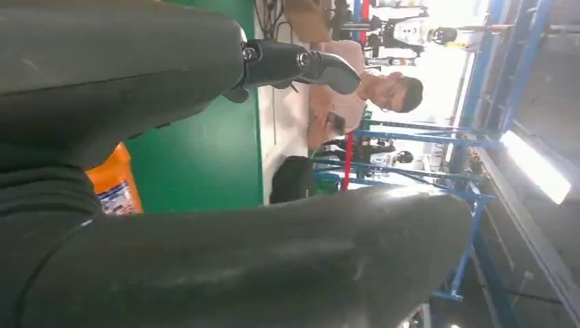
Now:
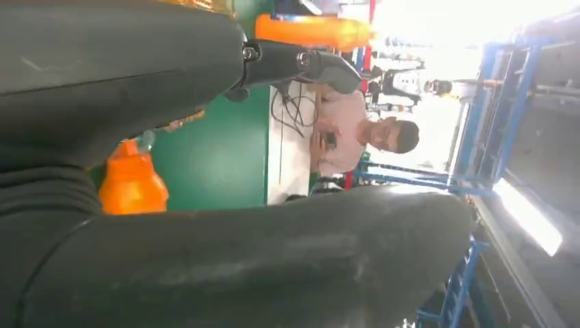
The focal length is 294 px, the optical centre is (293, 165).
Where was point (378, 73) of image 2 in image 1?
[377, 24]
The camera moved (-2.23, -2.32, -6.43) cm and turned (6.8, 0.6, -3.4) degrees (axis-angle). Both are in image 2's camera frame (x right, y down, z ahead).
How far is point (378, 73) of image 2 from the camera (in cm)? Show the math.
In image 1: (377, 24)
Lens distortion: small
Without the rotation = (377, 24) rotated by (-6.8, -0.6, 3.4) degrees = (377, 70)
Disparity in y = 70 - 73 = -3 px, too small to triangulate
Estimated depth ≈ 337.3 cm
